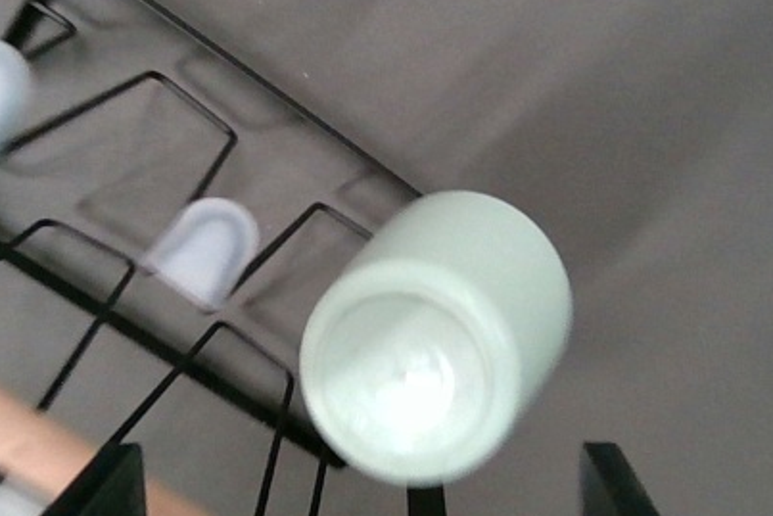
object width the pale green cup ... 5.4 cm.
